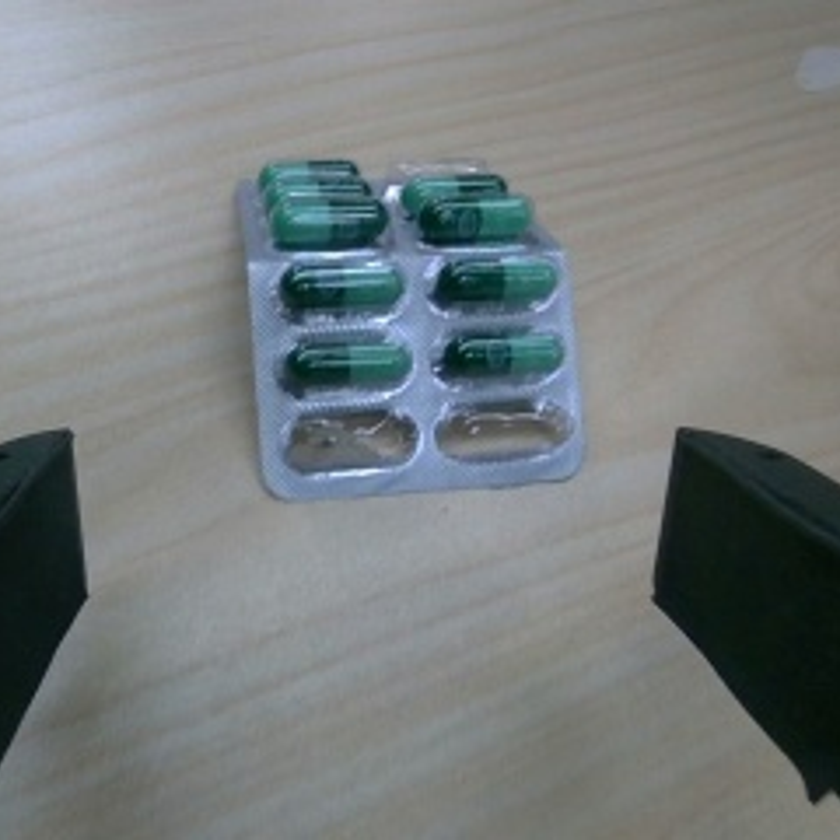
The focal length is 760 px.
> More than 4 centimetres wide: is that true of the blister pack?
yes
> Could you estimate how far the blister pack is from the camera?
approx. 13.2 centimetres
